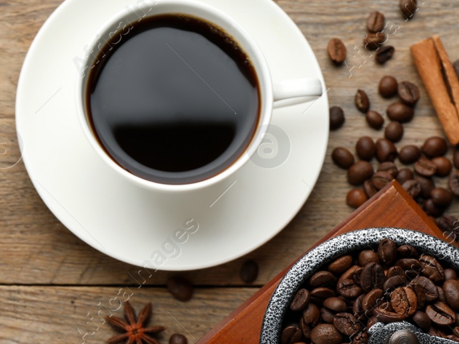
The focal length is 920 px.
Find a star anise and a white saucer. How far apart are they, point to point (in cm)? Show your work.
Star anise: pixel (135, 333), depth ≈ 47.9 cm
White saucer: pixel (149, 209), depth ≈ 45.1 cm
Difference in the image plane ≈ 6.3 cm
Depth difference = 47.9 - 45.1 = 2.8 cm
Total distance = √(difference in the image plane² + depth difference²) = √(6.3² + 2.8²) = 6.9 cm
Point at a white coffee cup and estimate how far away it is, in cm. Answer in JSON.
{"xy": [242, 39], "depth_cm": 42.5}
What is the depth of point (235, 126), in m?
0.443
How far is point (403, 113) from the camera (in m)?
0.487
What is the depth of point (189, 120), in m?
0.442
